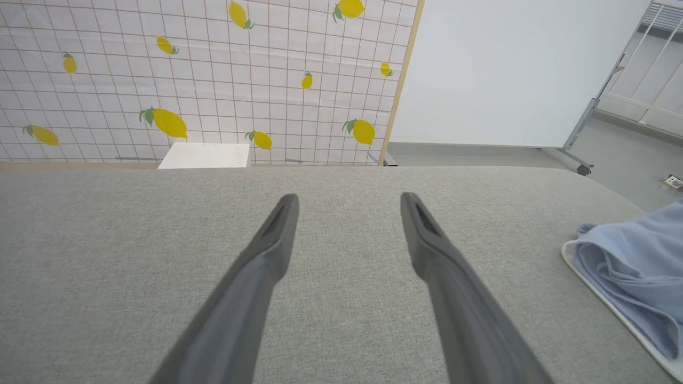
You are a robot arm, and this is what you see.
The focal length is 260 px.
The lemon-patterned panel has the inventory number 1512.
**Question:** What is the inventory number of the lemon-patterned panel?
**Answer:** Inventory number 1512

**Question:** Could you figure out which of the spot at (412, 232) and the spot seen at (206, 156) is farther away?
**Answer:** The spot seen at (206, 156).

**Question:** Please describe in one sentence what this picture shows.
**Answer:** Two dark gripper fingers extend over a grey table with a blue cloth at its right side, with a lemon-patterned grid panel and a white board standing behind it.

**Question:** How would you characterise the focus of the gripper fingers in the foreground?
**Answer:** Blurred and out of focus

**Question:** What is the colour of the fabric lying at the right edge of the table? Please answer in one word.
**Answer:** Blue

